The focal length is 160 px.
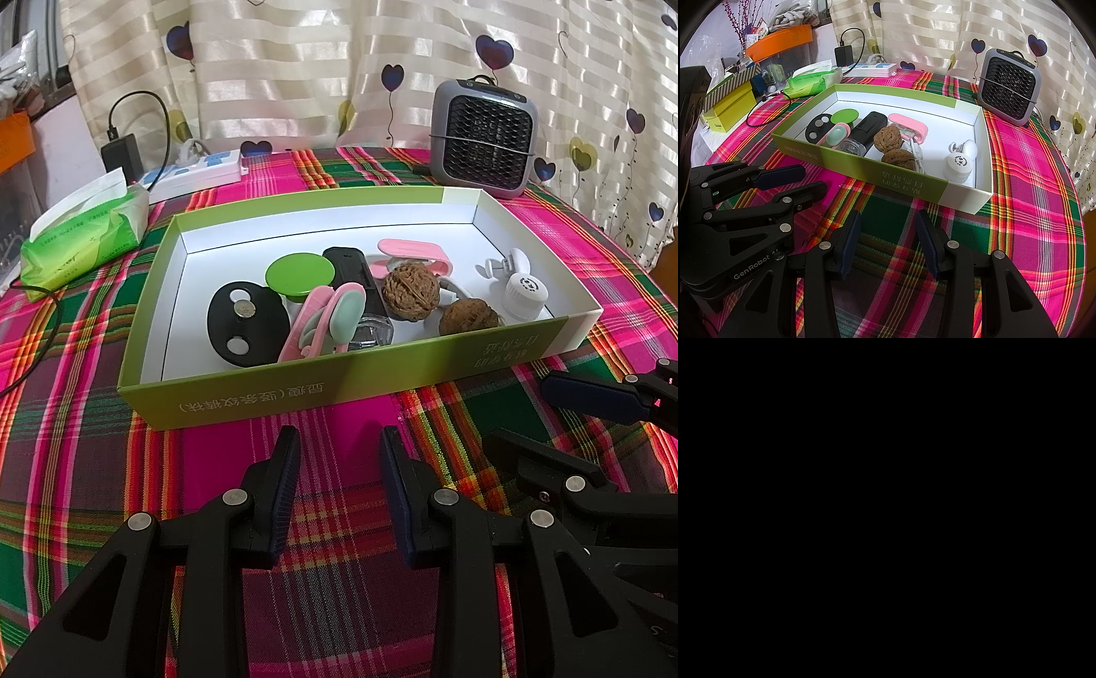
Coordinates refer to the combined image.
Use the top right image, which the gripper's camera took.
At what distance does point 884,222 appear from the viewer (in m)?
0.126

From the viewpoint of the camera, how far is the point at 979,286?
3.32 inches

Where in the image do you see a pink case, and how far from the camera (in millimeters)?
(911,126), 168 millimeters

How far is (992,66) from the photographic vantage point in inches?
7.37

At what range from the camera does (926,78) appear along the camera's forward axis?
0.362m

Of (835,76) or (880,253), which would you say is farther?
(835,76)

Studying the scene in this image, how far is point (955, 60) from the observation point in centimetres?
32.8

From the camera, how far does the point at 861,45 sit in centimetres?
37.8

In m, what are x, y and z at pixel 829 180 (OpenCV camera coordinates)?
(-0.058, 0.007, 0.153)

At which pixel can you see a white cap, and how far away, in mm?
(958, 165), 137 mm

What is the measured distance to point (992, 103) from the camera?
231mm

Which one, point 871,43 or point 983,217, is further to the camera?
point 871,43

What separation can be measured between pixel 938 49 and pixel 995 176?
15.35 inches

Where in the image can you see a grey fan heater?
(1010, 86)

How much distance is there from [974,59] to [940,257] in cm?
46.8

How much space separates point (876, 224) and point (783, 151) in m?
0.152

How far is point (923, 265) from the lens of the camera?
4.03 inches

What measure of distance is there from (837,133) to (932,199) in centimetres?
10.6

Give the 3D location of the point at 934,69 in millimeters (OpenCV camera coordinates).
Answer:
(141, -311, 385)
